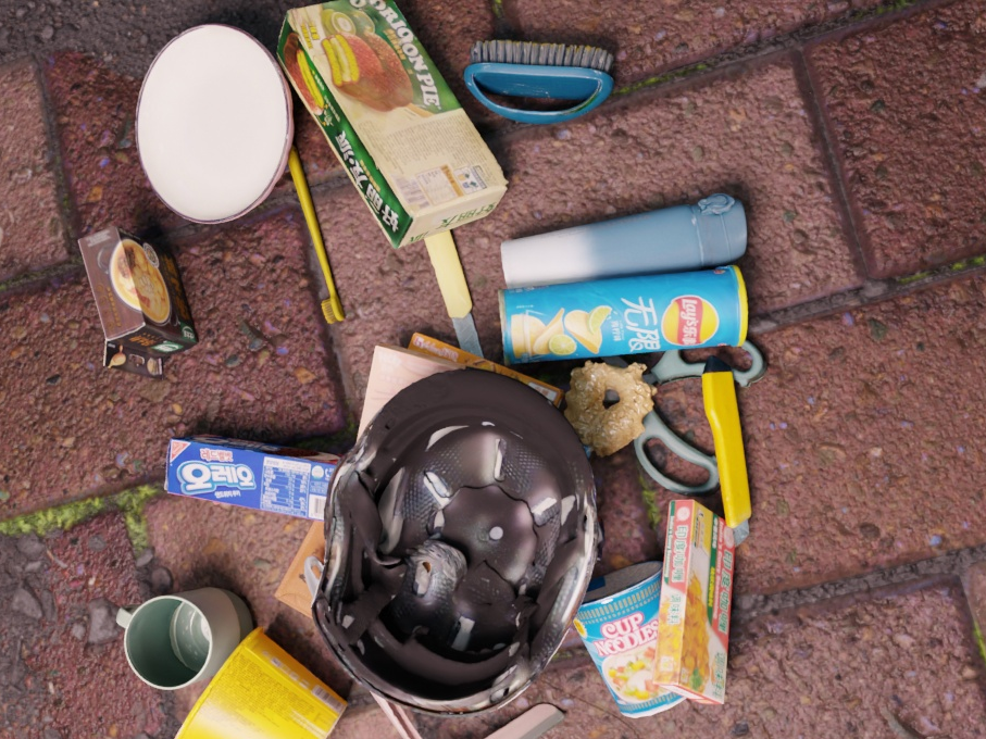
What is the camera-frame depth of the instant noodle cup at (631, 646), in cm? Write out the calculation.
Edge pixels: (614, 571), (639, 718)
Physical size parallel to the image plane ≈ 12.9 cm
Apparent size = √((639 - 614)² + (718 - 571)²) = 149 px
Focal length ≈ 1000 px
Distance from the camera = focal length × physical size / apparent size = 1000 × 12.9 / 149 = 86.6 cm
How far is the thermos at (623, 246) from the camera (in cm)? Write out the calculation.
Edge pixels: (502, 273), (746, 223)
Physical size parallel to the image plane ≈ 22.7 cm
Apparent size = √((746 - 502)² + (273 - 223)²) = 249 px
Distance from the camera = focal length × physical size / apparent size = 1000 × 22.7 / 249 = 91.2 cm
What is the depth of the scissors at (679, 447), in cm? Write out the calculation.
Edge pixels: (605, 362), (766, 362)
Physical size parallel to the image plane ≈ 14.7 cm
Apparent size = 766 - 605 = 161 px
Distance from the camera = focal length × physical size / apparent size = 1000 × 14.7 / 161 = 91.3 cm
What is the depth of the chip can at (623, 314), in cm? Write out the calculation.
Edge pixels: (500, 326), (747, 304)
Physical size parallel to the image plane ≈ 21.9 cm
Apparent size = √((747 - 500)² + (326 - 304)²) = 248 px
Distance from the camera = focal length × physical size / apparent size = 1000 × 21.9 / 248 = 88.3 cm
